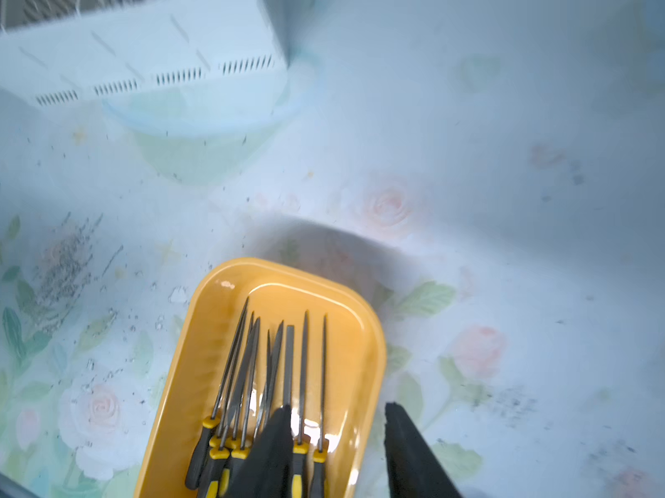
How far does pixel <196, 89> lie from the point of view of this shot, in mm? 336 millimeters
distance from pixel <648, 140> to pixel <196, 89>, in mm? 465 millimeters
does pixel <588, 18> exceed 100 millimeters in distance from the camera yep
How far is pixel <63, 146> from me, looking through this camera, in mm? 354 millimeters
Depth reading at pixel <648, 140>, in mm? 264 millimeters
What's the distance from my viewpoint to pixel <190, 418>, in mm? 259 millimeters
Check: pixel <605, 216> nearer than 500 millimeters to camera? yep
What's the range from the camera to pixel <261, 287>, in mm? 290 millimeters
